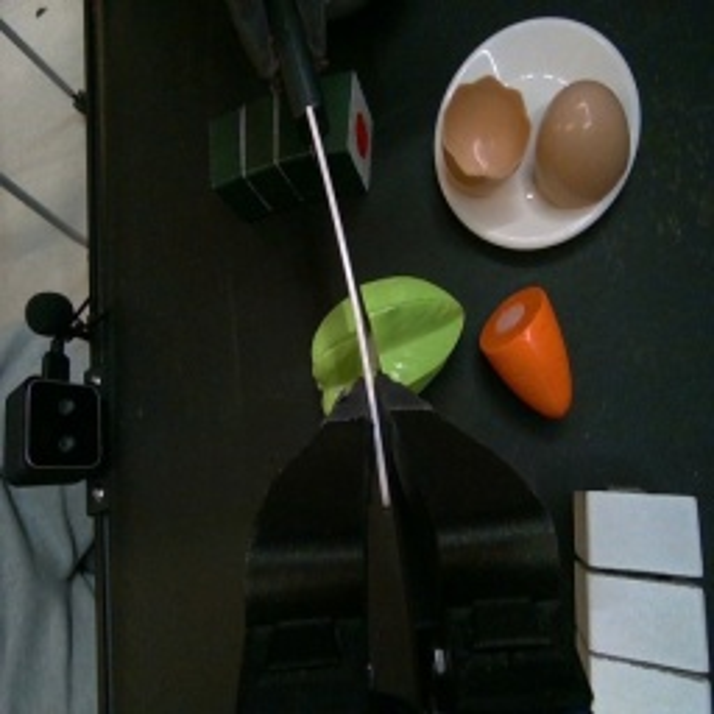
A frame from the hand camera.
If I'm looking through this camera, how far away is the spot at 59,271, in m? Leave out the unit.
1.644
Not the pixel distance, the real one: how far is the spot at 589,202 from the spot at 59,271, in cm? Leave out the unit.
190.8
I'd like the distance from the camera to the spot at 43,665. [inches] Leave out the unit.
18.3
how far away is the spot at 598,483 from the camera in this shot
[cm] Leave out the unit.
20.2
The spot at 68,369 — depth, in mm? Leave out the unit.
294
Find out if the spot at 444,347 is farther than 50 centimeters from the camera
No.
